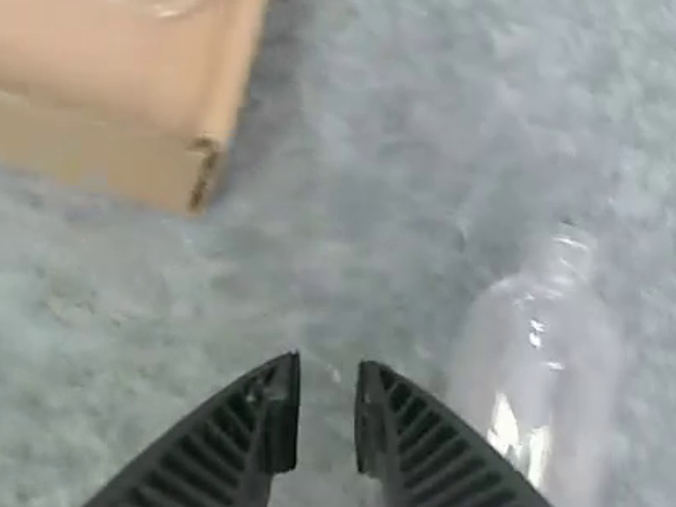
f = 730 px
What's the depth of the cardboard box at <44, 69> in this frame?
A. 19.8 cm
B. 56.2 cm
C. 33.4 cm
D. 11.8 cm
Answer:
A
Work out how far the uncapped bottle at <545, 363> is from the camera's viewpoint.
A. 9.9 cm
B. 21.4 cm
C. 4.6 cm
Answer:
B
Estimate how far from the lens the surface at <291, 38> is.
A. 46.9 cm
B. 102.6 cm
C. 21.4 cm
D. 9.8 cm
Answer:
C
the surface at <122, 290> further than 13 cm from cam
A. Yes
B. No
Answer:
A
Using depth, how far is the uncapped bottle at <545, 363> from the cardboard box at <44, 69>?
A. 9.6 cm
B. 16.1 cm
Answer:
B
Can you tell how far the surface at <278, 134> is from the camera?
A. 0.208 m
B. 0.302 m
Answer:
A
